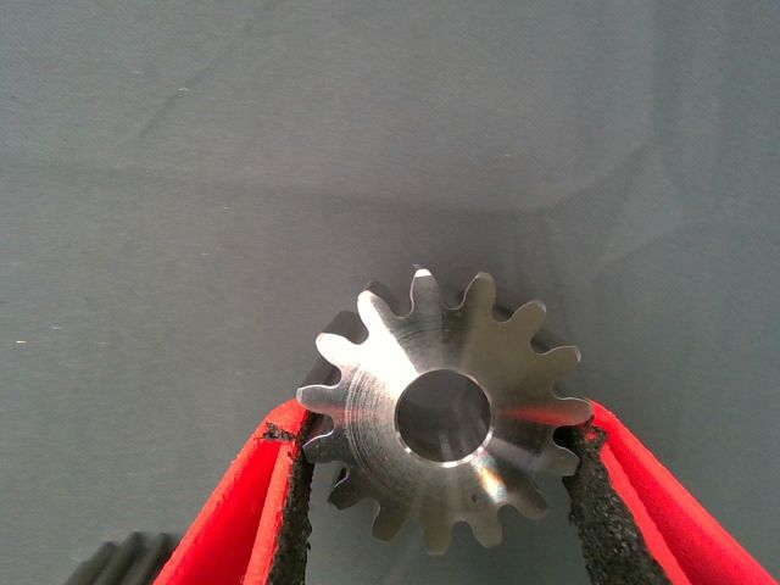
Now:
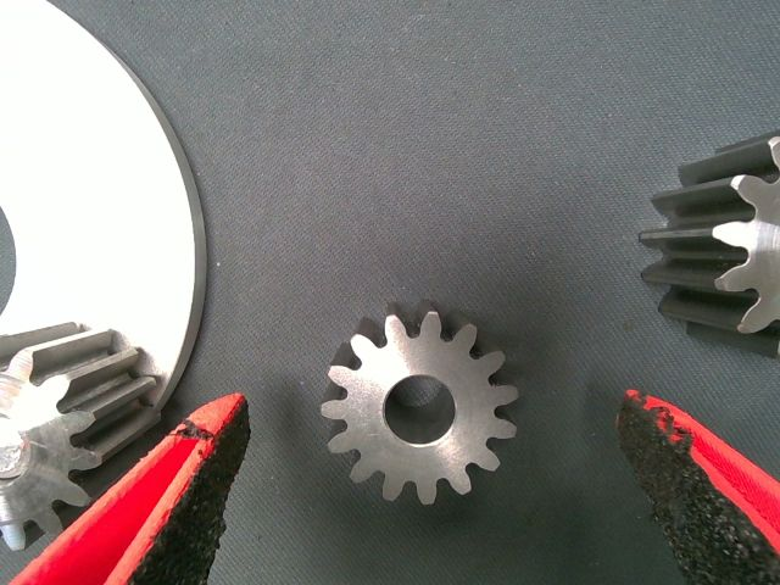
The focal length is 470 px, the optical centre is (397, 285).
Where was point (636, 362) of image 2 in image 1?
[339, 560]
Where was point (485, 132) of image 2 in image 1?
[167, 413]
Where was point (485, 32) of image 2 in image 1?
[147, 332]
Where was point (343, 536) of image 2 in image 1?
out of view
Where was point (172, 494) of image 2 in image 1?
on the gripper
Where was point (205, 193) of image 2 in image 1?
out of view
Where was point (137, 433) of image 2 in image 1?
on the gripper
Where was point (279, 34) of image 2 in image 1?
out of view
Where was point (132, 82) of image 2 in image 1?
out of view
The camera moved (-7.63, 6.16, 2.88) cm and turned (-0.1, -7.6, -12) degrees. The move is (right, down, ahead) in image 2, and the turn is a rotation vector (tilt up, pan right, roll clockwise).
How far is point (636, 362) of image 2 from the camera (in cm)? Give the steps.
In image 1: (339, 560)
Lens distortion: small
With the camera's turn undone = (339, 560) rotated by (0.1, 7.6, 12) degrees = (346, 543)
Disparity in x = 346 - 636 = -290 px
Pixels from centre = 346 - 397 = -51 px
Depth = (focal length * move right - pixels from centre * move ahead) / disparity = (470 * (-7.63) - (-51) * 2.88) / (-290) = (-3586.1 - (-146.88)) / (-290) = -3439.22 / (-290) = 11.9 cm
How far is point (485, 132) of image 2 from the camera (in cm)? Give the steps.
In image 1: (167, 413)
Lens distortion: small
With the camera's turn undone = (167, 413) rotated by (0.1, 7.6, 12) degrees = (220, 364)
Disparity in x = 220 - 485 = -265 px
Pixels from centre = 220 - 397 = -177 px
Depth = (focal length * move right - pixels from centre * move ahead) / disparity = (470 * (-7.63) - (-177) * 2.88) / (-265) = (-3586.1 - (-509.76)) / (-265) = -3076.34 / (-265) = 11.6 cm
